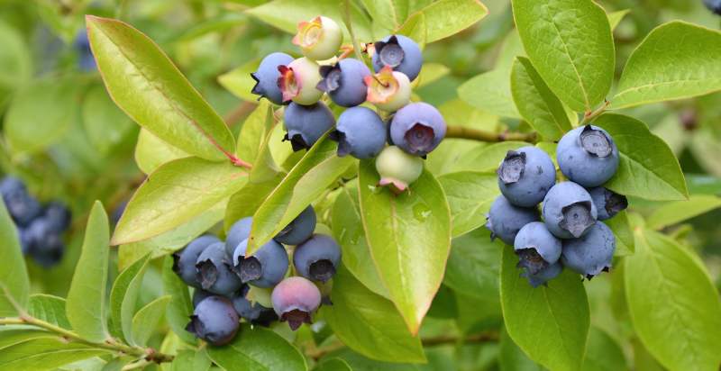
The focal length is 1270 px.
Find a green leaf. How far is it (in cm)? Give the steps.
Pixel: (406, 239)
Edges: (370, 160), (417, 331)
Apparent size = √((417 - 370)² + (331 - 160)²) = 177 px
True size ≈ 4.5 cm
Depth = focal length · true size / apparent size = 1270 · 4.5 / 177 = 32.3 cm
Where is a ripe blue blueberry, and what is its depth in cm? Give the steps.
Pixel: (588, 156)
Edges: (561, 138), (615, 173)
Apparent size = √((615 - 561)² + (173 - 138)²) = 64 px
True size ≈ 1.6 cm
Depth = focal length · true size / apparent size = 1270 · 1.6 / 64 = 31.8 cm
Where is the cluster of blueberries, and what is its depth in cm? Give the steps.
Pixel: (351, 94)
Edges: (270, 54), (436, 146)
Apparent size = √((436 - 270)² + (146 - 54)²) = 190 px
True size ≈ 4.8 cm
Depth = focal length · true size / apparent size = 1270 · 4.8 / 190 = 32.1 cm
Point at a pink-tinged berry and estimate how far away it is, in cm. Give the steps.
Pixel: (296, 301)
Edges: (290, 327), (300, 277)
Apparent size = √((300 - 290)² + (327 - 277)²) = 51 px
True size ≈ 1.4 cm
Depth = focal length · true size / apparent size = 1270 · 1.4 / 51 = 34.9 cm
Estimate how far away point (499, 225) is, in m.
0.33
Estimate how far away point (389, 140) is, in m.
0.32
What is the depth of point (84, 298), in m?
0.35
